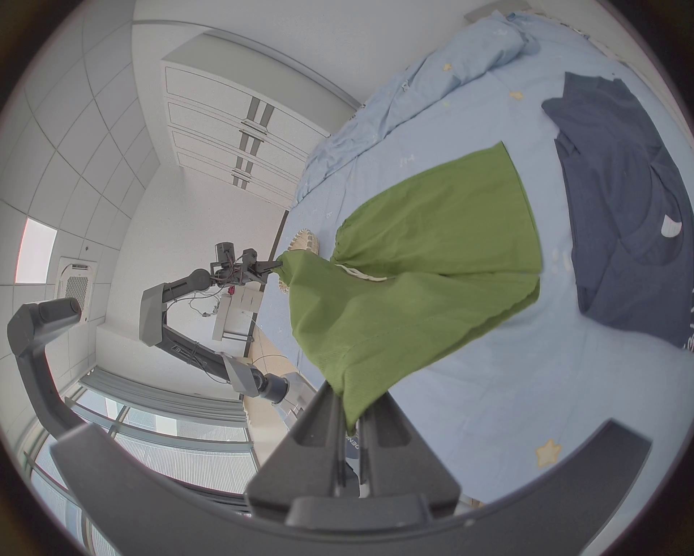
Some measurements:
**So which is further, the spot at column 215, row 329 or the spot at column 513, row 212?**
the spot at column 215, row 329

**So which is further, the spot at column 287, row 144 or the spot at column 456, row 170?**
the spot at column 287, row 144

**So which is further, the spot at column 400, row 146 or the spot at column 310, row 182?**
the spot at column 310, row 182

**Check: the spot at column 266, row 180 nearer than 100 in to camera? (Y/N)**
Y

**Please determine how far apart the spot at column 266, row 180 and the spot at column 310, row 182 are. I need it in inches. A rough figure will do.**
48 in

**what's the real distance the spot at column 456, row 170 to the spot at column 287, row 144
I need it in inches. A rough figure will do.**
62 in

